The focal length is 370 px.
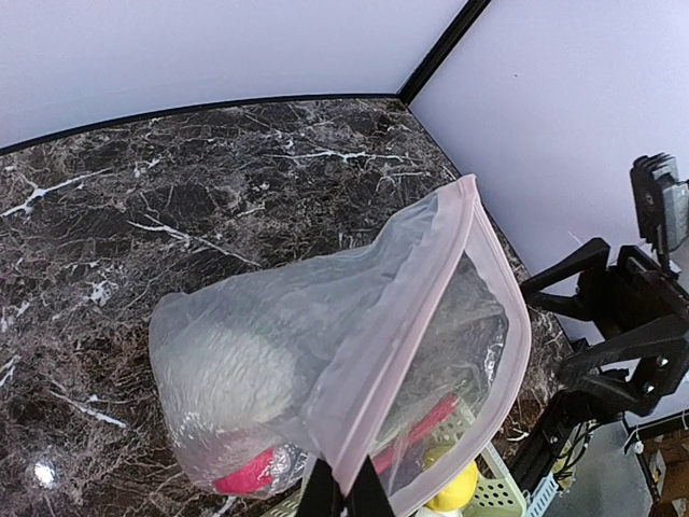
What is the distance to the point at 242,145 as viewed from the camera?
1.715 feet

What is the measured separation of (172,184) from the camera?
0.439m

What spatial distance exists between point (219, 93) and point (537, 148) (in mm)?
629

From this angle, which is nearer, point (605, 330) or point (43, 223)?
point (605, 330)

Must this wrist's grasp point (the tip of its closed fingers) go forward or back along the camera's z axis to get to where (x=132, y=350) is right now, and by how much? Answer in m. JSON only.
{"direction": "forward", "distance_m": 0.236}

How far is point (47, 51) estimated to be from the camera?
0.988 ft

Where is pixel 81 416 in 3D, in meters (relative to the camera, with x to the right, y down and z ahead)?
(-0.243, 0.149, 0.273)

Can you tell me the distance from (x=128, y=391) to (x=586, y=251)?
416 millimetres

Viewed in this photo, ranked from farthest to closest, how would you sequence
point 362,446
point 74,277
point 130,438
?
1. point 74,277
2. point 130,438
3. point 362,446

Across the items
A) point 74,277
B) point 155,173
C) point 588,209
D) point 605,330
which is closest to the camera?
point 605,330

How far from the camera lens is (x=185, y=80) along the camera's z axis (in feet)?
1.592

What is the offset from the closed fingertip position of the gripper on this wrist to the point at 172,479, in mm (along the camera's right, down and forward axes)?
(-157, 154, 193)

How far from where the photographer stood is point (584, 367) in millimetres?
164

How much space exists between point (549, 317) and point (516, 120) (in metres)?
0.419

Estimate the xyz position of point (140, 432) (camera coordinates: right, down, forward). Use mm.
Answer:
(-186, 165, 294)

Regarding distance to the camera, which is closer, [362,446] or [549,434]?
[362,446]

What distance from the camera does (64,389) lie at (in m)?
0.276

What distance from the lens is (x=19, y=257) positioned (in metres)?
0.306

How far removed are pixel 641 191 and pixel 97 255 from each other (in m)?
0.491

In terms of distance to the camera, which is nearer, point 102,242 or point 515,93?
point 102,242

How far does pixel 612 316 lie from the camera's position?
22.6cm

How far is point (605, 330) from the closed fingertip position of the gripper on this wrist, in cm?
24.7

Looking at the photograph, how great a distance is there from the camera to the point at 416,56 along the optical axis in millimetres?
746

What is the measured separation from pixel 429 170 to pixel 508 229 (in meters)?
0.247

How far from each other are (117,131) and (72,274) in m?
0.223

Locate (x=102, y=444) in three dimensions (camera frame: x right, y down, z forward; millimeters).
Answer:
(-219, 173, 271)

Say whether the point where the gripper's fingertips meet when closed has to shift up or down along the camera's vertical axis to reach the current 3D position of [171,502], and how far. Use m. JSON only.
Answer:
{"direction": "down", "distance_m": 0.174}
